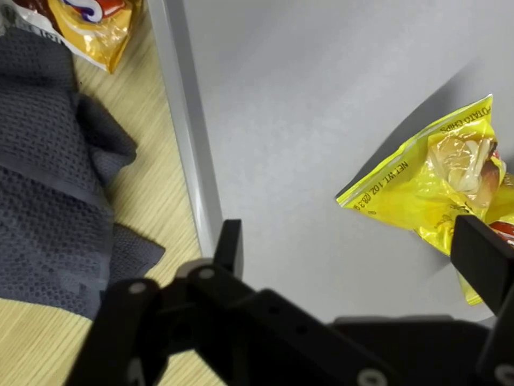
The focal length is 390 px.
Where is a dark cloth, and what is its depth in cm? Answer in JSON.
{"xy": [31, 148], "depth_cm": 24.1}
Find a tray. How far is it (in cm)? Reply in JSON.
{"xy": [307, 82], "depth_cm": 28.6}
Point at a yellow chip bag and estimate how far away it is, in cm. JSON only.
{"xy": [433, 183], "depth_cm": 28.4}
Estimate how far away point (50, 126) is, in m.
0.245
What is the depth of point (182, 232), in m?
0.328
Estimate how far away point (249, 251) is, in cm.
33.8
